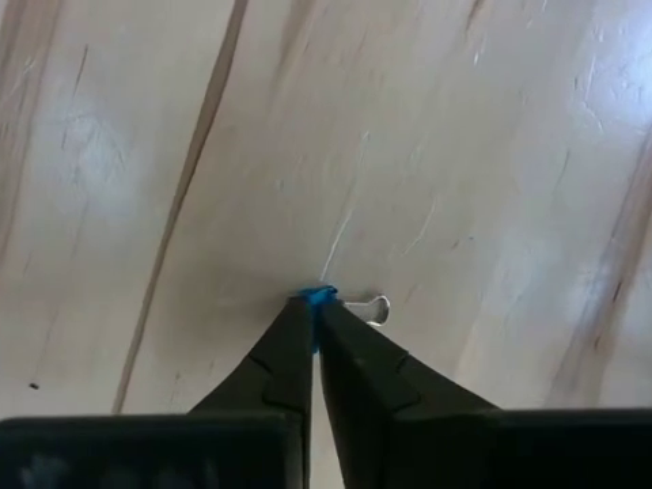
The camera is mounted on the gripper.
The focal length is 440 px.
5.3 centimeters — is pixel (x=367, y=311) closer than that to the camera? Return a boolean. false
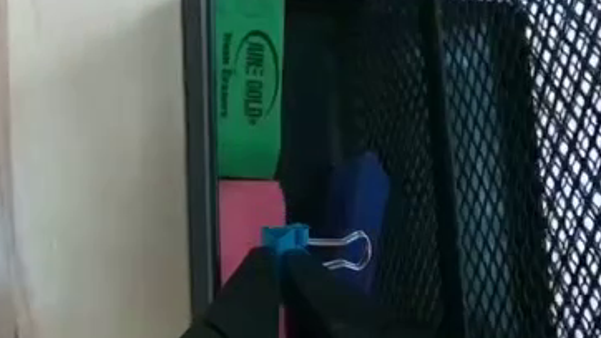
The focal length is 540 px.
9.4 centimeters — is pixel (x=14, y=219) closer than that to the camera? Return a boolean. false
